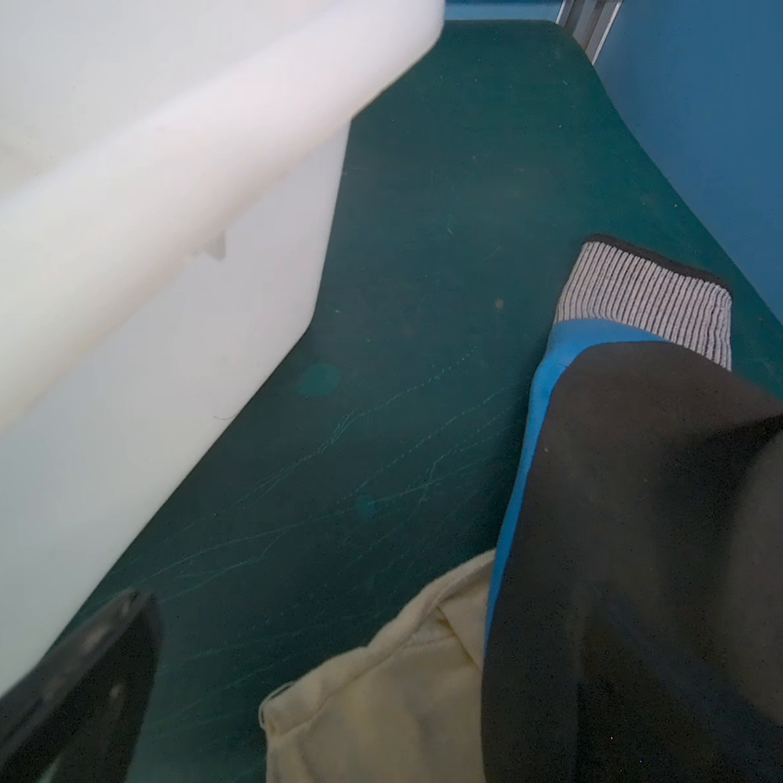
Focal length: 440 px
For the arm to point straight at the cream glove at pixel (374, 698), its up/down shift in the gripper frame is 0.053 meters down.
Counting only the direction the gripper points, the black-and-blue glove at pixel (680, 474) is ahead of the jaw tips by 0.062 meters.
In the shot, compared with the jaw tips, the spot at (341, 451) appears higher.
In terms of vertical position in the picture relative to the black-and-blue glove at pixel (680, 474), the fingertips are further down.
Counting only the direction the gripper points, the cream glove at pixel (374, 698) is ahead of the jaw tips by 0.014 meters.
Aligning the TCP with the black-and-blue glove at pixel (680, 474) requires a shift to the right.
